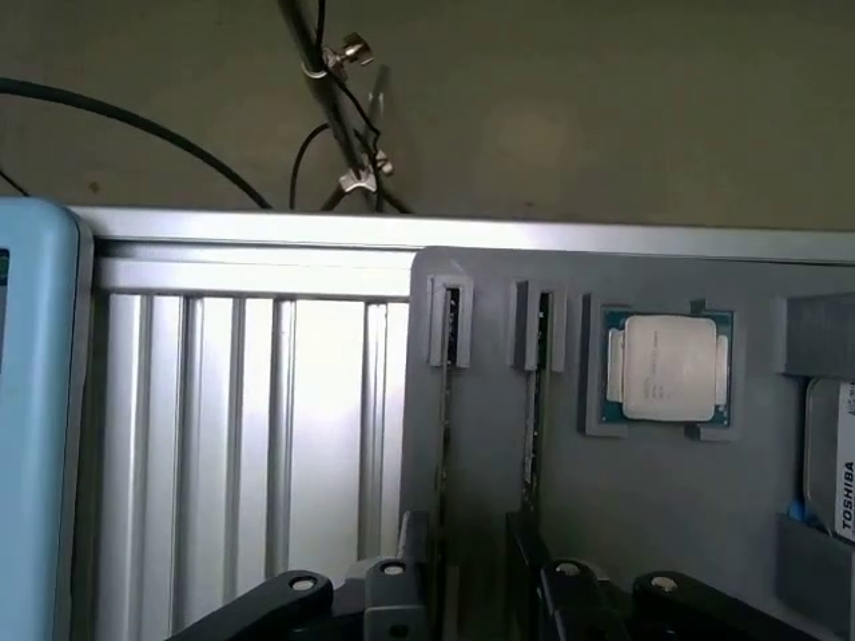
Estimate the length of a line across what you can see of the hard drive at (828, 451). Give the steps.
Real span ~ 5.8 cm
Endpoints: (828, 379), (828, 530)
Span in pixels = 530 - 379 = 151 px
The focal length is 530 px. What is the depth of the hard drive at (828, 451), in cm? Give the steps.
Depth = focal length * real span / span in pixels = 530 * 5.8 / 151 = 20.4 cm
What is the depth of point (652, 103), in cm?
110.8
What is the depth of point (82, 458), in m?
0.224
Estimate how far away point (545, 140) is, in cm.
109.5
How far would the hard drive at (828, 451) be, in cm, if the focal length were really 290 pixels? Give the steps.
Depth = focal length * real span / span in pixels = 290 * 5.8 / 151 = 11.1 cm
